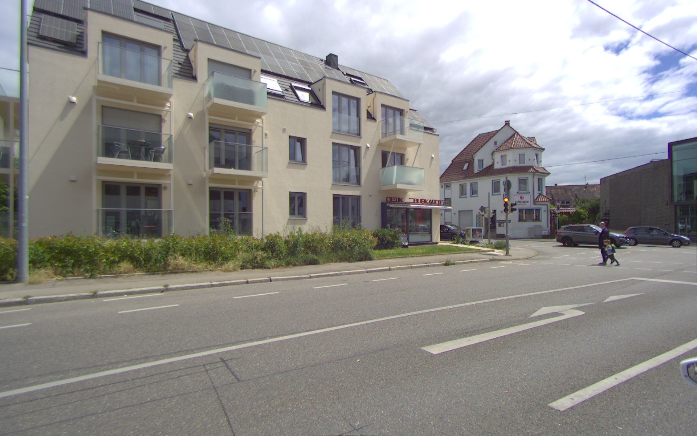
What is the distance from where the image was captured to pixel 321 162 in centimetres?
1931

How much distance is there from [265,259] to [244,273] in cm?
159

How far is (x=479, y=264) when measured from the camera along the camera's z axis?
1449 centimetres

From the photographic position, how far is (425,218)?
81.6 feet

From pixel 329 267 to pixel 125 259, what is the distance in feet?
20.0

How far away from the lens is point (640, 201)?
39.6 meters

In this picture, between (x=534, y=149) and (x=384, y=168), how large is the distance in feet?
96.5

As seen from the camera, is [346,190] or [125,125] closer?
[125,125]

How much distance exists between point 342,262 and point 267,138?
772cm

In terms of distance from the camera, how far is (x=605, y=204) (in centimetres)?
4831

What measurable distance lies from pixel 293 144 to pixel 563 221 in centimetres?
4080

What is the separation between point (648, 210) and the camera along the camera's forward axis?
3885 centimetres

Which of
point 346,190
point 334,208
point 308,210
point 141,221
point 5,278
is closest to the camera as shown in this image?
point 5,278

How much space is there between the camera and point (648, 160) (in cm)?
3971

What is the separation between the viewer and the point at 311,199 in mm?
18937

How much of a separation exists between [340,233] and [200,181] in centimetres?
655

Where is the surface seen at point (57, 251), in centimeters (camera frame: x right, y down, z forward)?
(-777, 79, 947)

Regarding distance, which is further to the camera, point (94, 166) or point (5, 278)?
point (94, 166)

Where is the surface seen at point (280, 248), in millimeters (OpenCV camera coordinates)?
(-2560, 962, 12916)

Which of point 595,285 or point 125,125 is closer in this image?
point 595,285

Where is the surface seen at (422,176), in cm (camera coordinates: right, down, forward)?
(483, -288, 2417)

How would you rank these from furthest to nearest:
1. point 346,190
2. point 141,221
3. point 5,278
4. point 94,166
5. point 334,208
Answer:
point 334,208
point 346,190
point 141,221
point 94,166
point 5,278

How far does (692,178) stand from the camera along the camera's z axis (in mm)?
34246
